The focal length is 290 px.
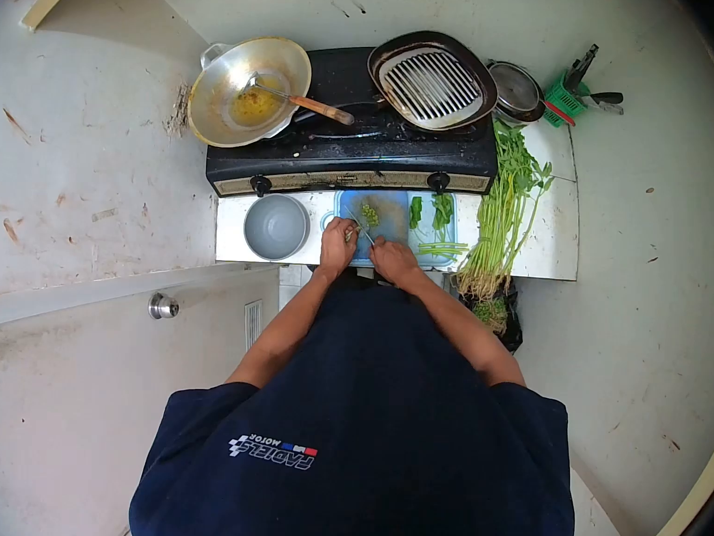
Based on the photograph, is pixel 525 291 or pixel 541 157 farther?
pixel 525 291

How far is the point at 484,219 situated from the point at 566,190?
1.122ft

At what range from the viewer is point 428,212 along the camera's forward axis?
70.7cm

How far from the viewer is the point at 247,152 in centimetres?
59.5

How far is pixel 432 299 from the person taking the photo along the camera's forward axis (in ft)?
1.69

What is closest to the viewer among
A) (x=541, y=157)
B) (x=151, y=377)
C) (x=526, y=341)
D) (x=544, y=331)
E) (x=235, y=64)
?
(x=235, y=64)

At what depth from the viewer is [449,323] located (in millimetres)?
461

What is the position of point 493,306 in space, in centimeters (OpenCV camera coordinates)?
(57.6, 15.8, 109.9)

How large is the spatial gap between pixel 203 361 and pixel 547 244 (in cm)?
116.0

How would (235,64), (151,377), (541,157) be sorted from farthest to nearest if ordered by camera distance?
(541,157)
(151,377)
(235,64)

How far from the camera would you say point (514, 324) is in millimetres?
1072

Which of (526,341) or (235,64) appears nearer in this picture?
(235,64)

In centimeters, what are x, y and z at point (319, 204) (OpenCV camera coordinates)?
(-9.5, -16.5, 73.1)

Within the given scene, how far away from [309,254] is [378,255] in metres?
0.20

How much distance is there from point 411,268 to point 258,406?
1.354 feet

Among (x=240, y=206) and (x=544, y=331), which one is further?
(x=544, y=331)

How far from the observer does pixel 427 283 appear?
0.55 m

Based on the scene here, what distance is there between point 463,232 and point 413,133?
11.29 inches

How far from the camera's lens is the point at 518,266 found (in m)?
0.70

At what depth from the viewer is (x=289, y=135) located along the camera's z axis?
0.59 m

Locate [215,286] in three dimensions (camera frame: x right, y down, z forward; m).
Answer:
(-0.481, 0.062, 0.889)

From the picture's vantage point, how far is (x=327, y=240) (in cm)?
62.4

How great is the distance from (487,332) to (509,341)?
33.92 inches
